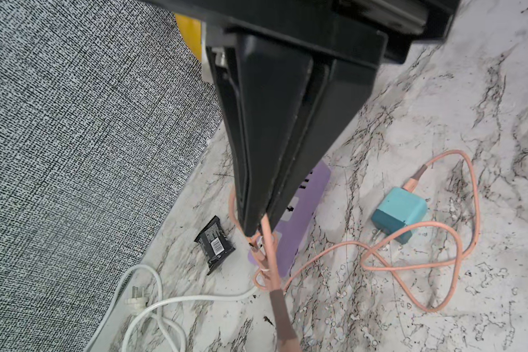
Which side of the image would the purple power strip move toward on its way to the teal cube charger, the left or the right?
Right.
Based on the photo, is the teal cube charger too wide to grip with fingers that open to 0.02 meters? (Y/N)
Y.
